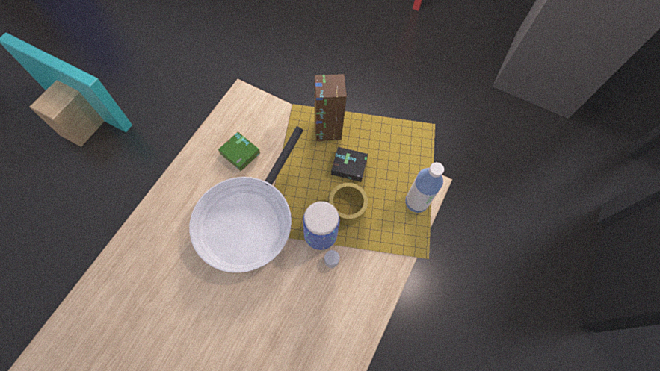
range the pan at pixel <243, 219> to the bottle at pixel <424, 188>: 0.45 meters
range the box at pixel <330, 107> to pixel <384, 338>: 1.14 meters
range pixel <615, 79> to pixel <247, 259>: 2.03 meters
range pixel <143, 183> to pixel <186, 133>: 0.33 meters
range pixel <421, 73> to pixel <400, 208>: 1.46 meters
